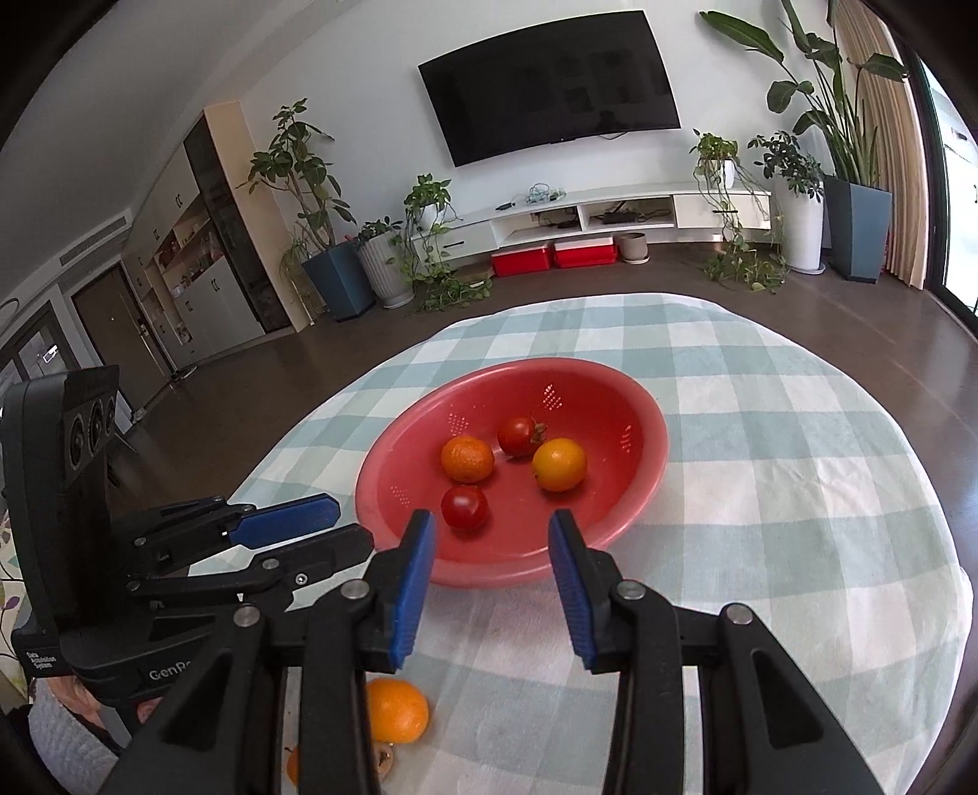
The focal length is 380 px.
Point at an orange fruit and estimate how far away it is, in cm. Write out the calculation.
Position in the image: (558, 462)
Opposite edges: (534, 471), (585, 458)
Size in the image = sqrt((585 - 534)^2 + (471 - 458)^2) = 53 px
Actual size: about 3.5 cm
Distance = focal length * actual size / size in the image = 380 * 3.5 / 53 = 25.1 cm
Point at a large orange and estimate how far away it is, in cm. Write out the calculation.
Position in the image: (466, 459)
Opposite edges: (441, 459), (494, 459)
Size in the image = 494 - 441 = 53 px
Actual size: about 3.9 cm
Distance = focal length * actual size / size in the image = 380 * 3.9 / 53 = 28.0 cm
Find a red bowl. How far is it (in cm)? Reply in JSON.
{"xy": [592, 404], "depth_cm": 26.7}
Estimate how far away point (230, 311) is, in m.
2.946
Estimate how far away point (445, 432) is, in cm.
30.0
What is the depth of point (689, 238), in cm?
178.6
